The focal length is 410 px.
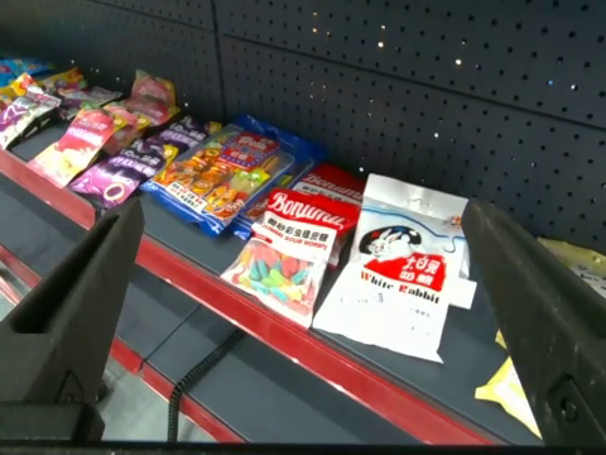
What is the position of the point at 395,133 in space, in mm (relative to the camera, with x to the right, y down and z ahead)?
(130, -132, 599)

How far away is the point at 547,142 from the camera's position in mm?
506

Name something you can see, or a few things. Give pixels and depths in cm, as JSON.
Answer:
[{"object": "white bag", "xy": [403, 273], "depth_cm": 46.9}]

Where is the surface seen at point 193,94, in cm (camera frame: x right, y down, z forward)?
(-20.6, -25.2, 77.9)

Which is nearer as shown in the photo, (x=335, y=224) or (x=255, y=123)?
(x=335, y=224)

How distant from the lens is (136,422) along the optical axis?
86.0 cm

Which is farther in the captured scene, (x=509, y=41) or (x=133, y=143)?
(x=133, y=143)

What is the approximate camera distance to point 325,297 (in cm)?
48.5

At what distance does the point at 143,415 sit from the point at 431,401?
68.2cm

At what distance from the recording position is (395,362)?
0.44 meters

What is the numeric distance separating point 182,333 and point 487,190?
2.214 ft

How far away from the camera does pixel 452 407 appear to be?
41.7 centimetres

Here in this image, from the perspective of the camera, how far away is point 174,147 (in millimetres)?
685

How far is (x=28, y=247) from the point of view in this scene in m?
1.09

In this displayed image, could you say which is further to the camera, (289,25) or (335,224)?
(289,25)

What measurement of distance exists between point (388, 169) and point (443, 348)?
28.6 centimetres

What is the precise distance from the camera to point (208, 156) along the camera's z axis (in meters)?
0.64

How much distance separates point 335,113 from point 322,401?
0.54 metres
